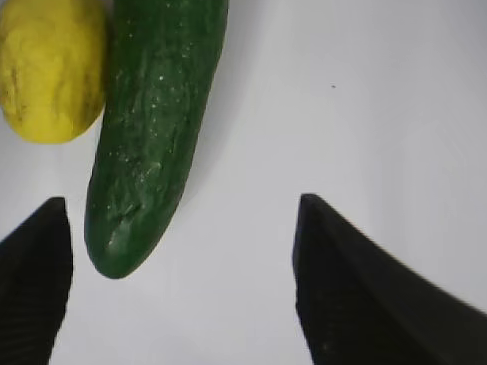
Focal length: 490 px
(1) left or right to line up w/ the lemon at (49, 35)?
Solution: left
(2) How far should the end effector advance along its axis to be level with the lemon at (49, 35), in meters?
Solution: 0.082 meters
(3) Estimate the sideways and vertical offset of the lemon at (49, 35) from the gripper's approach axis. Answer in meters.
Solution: left: 0.047 meters / up: 0.028 meters
